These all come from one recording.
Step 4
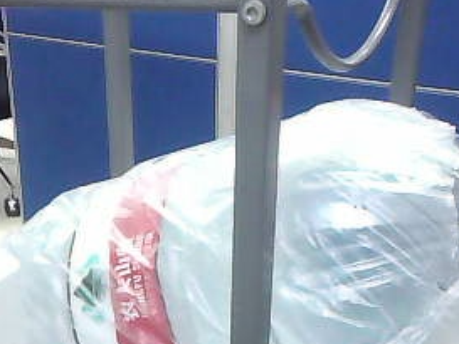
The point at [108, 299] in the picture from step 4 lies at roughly 58.0 cm from the camera.
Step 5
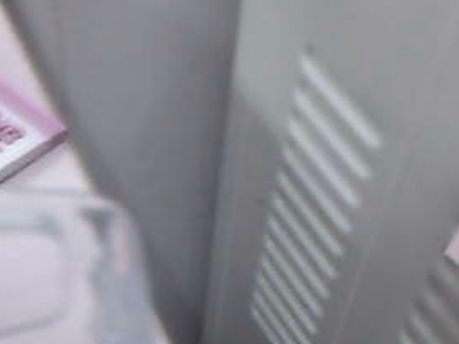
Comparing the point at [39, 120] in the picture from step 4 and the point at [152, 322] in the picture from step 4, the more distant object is the point at [39, 120] in the picture from step 4.
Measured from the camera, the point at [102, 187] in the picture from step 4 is 66.7 cm away.
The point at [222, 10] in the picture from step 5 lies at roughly 34.3 cm from the camera.
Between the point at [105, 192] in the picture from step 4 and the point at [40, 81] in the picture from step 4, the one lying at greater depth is the point at [40, 81] in the picture from step 4.
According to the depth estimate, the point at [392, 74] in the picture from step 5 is 23.5 cm from the camera.
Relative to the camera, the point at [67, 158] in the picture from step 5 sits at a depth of 19.6 cm.
